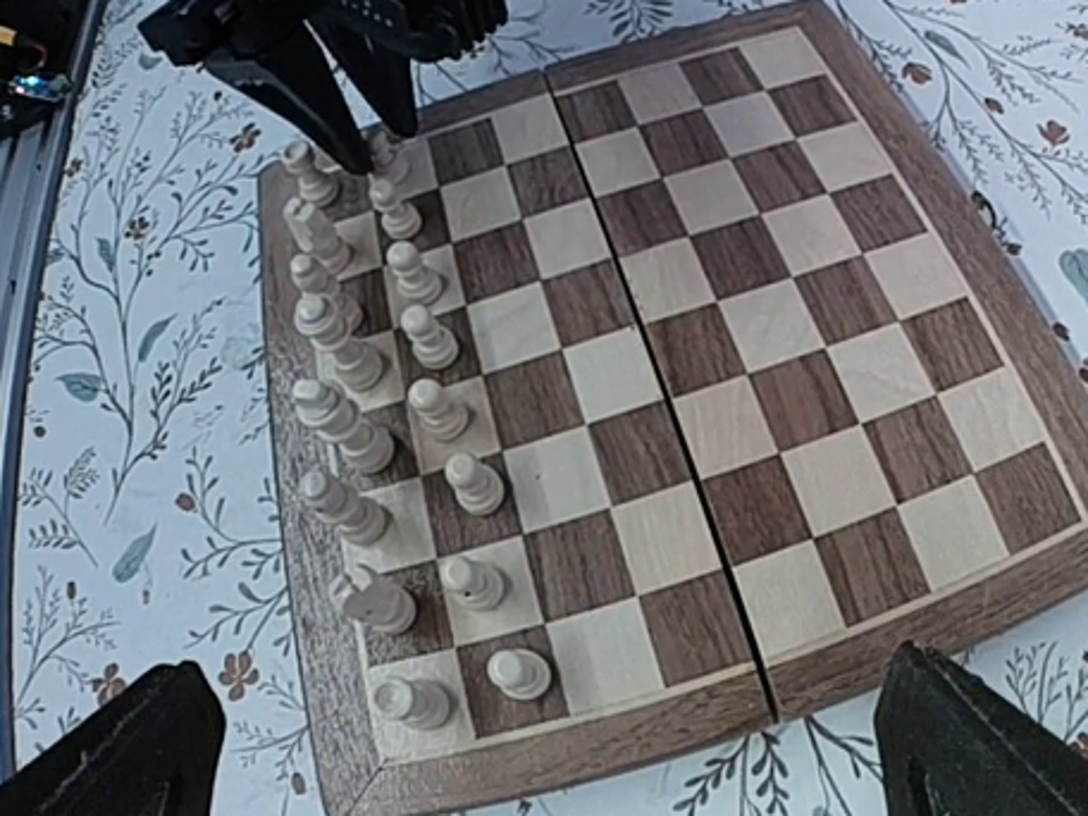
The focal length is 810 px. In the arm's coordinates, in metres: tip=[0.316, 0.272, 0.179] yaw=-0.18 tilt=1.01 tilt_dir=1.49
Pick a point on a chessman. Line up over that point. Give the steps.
Chessman: pixel (363, 595)
Going straight down, the gripper lands at: (624, 735)
Gap right in the image ≈ -0.075 m
Gap up in the image ≈ 0.044 m
Image right, in the arm's axes = (cos(yaw), sin(yaw)) = (cos(-0.18), sin(-0.18)) = (0.984, -0.179)
Image up, in the arm's axes = (-sin(yaw), cos(yaw)) = (0.179, 0.984)
Move = gap right × image right + gap up × image up = -0.075 × (0.984, -0.179) + 0.044 × (0.179, 0.984) = (-0.066, 0.057) m
New position = tip + move = (0.316, 0.272) + (-0.066, 0.057) = (0.250, 0.329) m
Length of the move = √((-0.066)² + 0.057²) = 0.087 m
Lined up already (within 0.02 m)? 0.087 ≥ 0.02, so no
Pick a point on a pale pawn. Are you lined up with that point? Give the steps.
Pale pawn: pixel (437, 349)
Going straight down, the gripper lands at: (624, 735)
Gap right in the image ≈ -0.058 m
Gap up in the image ≈ 0.135 m
Image right, in the arm's axes = (cos(yaw), sin(yaw)) = (cos(-0.18), sin(-0.18)) = (0.984, -0.179)
Image up, in the arm's axes = (-sin(yaw), cos(yaw)) = (0.179, 0.984)
Move = gap right × image right + gap up × image up = -0.058 × (0.984, -0.179) + 0.135 × (0.179, 0.984) = (-0.033, 0.143) m
New position = tip + move = (0.316, 0.272) + (-0.033, 0.143) = (0.283, 0.415) m
Length of the move = √((-0.033)² + 0.143²) = 0.147 m
Lined up (within 0.02 m)? 0.147 ≥ 0.02, so no
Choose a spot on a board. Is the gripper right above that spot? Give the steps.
Board: pixel (786, 421)
Going straight down, the gripper lands at: (624, 735)
Gap right in the image ≈ 0.061 m
Gap up in the image ≈ 0.096 m
Image right, in the arm's axes = (cos(yaw), sin(yaw)) = (cos(-0.18), sin(-0.18)) = (0.984, -0.179)
Image up, in the arm's axes = (-sin(yaw), cos(yaw)) = (0.179, 0.984)
Move = gap right × image right + gap up × image up = 0.061 × (0.984, -0.179) + 0.096 × (0.179, 0.984) = (0.077, 0.084) m
New position = tip + move = (0.316, 0.272) + (0.077, 0.084) = (0.393, 0.356) m
Length of the move = √(0.077² + 0.084²) = 0.114 m
Lined up (within 0.02 m)? 0.114 ≥ 0.02, so no
